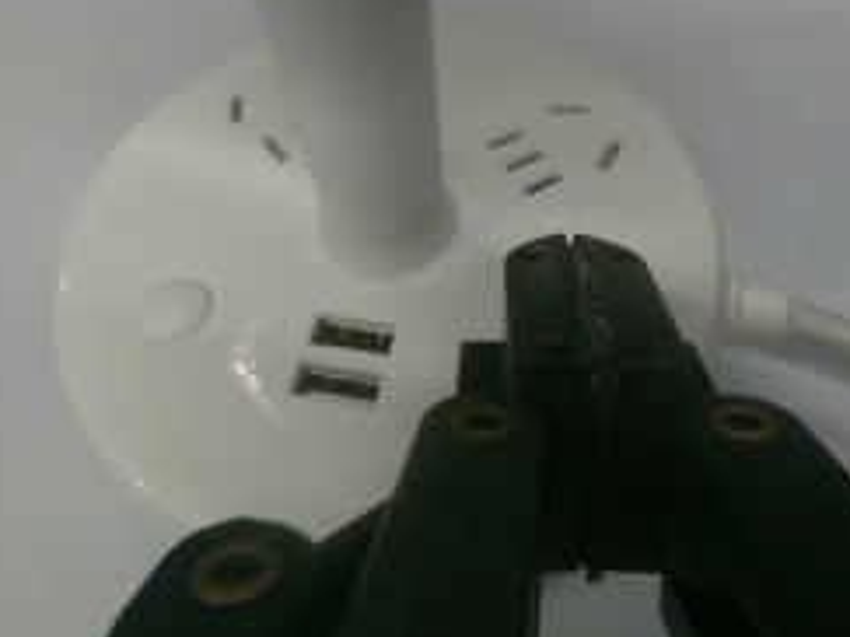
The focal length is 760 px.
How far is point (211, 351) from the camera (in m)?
0.12
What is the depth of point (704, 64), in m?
0.20
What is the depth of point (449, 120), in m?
0.15
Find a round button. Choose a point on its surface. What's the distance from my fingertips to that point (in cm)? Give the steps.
Where the fingertips would meet: at (552, 306), depth ≈ 11.2 cm
Round button: at (176, 309), depth ≈ 12.5 cm
Ahead = object depth - fingertip depth = 12.5 - 11.2 = 1.3 cm
Right of the fingertips ≈ -6.1 cm
Down from the fingertips ≈ 0.1 cm
Straight-line distance = √(ahead² + right² + down²) = √(1.3² + (-6.1)² + 0.1²) = 6.2 cm
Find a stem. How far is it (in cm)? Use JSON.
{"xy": [330, 15], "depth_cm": 8.8}
